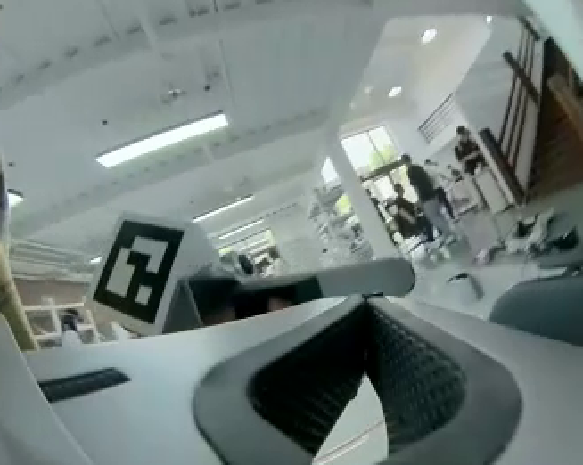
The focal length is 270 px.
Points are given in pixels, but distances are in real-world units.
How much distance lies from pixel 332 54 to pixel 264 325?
2938mm

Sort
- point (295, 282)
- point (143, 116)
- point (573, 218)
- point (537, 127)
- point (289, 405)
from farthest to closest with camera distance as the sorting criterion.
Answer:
point (537, 127)
point (143, 116)
point (573, 218)
point (295, 282)
point (289, 405)

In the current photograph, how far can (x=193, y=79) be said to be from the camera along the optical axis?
7.223ft

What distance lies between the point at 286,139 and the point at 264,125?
1.325 feet

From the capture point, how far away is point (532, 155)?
290.2 cm

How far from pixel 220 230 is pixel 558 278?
4841 mm

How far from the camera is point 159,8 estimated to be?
1427mm

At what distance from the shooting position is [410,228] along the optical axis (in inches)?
151.92

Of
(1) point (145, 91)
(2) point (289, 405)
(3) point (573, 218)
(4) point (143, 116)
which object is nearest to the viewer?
(2) point (289, 405)

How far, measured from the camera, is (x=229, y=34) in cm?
167.0

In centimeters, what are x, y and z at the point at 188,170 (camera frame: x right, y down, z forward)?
(-133.8, -73.9, 343.2)

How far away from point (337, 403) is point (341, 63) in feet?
10.38

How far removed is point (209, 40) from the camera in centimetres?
167.0

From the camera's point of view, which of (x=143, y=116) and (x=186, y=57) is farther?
(x=143, y=116)

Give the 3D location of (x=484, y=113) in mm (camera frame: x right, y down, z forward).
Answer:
(2944, -1761, 3140)

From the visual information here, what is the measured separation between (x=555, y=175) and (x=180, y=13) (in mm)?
4519

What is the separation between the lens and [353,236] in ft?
13.32

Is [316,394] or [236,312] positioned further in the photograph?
[236,312]

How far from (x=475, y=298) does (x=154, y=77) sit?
3.38 metres

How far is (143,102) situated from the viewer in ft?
7.46

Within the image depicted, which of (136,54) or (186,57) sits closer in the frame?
(136,54)

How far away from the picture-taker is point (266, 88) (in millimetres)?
2640

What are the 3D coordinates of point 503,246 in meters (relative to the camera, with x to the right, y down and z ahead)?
(1.843, 0.231, 1.951)
